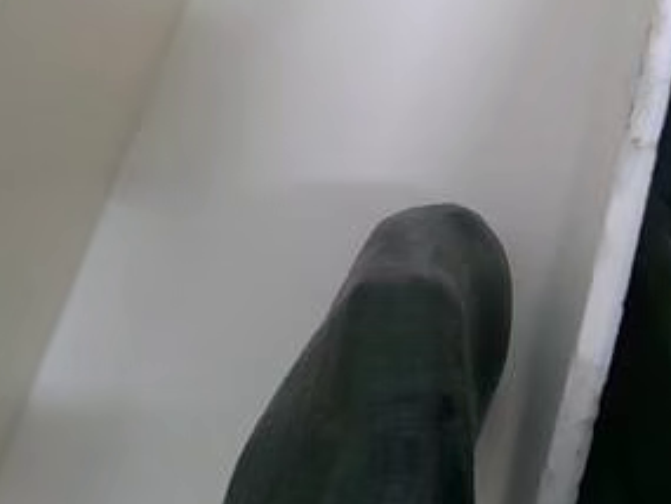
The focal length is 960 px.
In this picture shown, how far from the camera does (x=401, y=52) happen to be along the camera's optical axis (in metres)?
0.143

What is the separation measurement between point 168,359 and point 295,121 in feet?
0.128

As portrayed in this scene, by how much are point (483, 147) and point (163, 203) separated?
4.6cm

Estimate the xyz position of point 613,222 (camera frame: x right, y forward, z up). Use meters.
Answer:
(0.022, 0.075, 0.002)

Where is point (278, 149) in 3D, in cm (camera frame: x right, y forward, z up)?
(-0.8, 14.1, 1.5)

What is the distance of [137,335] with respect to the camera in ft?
0.436

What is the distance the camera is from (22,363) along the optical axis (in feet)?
0.433

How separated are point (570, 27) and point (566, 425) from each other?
75 millimetres

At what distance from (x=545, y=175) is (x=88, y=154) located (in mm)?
63

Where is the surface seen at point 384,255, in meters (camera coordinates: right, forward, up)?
(0.004, 0.084, 0.000)

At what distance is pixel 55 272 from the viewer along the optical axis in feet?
0.440

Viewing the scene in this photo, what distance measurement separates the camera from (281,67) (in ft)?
0.485

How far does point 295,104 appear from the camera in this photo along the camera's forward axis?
14.4cm

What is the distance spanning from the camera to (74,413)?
13.1cm

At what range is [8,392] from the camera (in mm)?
130

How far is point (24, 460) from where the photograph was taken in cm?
13.1

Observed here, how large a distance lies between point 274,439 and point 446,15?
91mm
